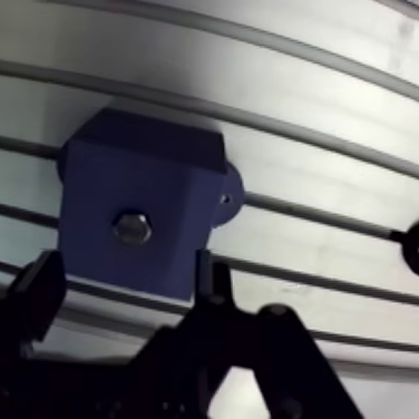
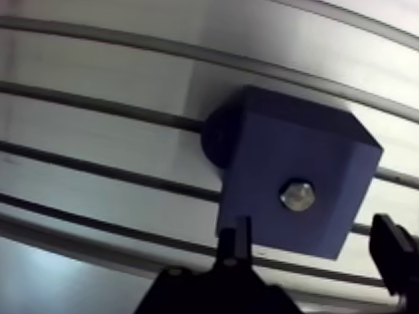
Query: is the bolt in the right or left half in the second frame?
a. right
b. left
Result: a
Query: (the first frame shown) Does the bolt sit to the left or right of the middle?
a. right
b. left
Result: b
